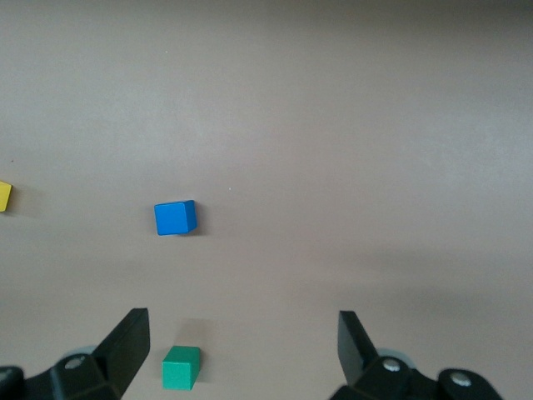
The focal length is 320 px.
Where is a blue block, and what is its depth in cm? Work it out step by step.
Pixel: (175, 217)
Edge pixels: (156, 221), (196, 215)
Size in the image = √((196 − 156)² + (221 − 215)²) = 40 px
Physical size ≈ 6.6 cm
Depth = focal length × physical size / size in the image = 320 × 6.6 / 40 = 52.8 cm
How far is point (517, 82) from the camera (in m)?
0.50
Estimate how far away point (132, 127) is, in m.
0.54
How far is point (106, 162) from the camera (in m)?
0.55
